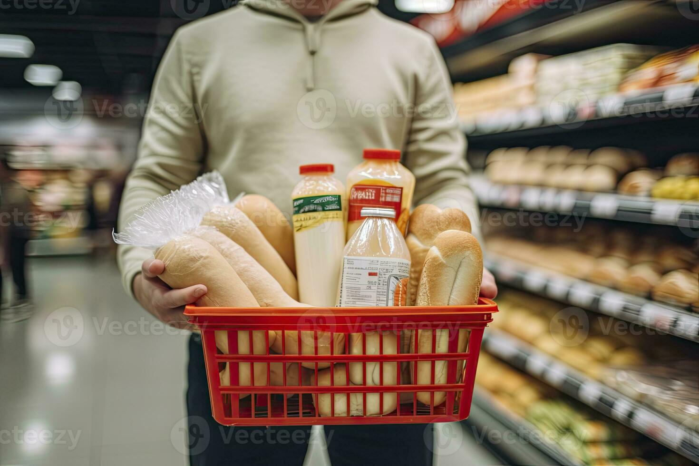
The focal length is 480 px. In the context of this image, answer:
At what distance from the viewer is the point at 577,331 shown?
254cm

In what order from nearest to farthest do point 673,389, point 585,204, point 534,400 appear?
point 673,389 → point 585,204 → point 534,400

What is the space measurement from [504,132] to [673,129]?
91cm

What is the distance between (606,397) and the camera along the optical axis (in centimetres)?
203

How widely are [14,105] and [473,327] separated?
4391 millimetres

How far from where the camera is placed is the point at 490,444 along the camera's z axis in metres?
2.63

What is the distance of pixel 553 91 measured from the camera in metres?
2.54

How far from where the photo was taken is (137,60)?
4031 millimetres

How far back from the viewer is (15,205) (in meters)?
3.73

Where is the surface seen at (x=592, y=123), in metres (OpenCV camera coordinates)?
(1.22, -0.55, 2.43)

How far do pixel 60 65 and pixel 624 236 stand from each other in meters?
4.18

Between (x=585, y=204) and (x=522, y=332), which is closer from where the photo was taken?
(x=585, y=204)

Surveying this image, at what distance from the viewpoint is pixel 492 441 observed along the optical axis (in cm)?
262

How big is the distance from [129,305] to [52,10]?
2648 millimetres

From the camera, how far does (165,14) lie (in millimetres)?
3816

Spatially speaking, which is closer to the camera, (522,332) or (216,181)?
(216,181)

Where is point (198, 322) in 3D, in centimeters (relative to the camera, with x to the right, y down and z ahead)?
(-21, 13, 68)

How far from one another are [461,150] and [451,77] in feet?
9.51

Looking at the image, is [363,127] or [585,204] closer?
[363,127]

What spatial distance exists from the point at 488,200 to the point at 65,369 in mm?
3351

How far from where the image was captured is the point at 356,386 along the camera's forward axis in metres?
0.72

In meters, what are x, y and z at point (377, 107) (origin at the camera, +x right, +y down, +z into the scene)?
(0.07, -0.32, 1.24)

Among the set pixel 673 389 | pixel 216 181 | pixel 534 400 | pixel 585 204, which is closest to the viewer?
pixel 216 181
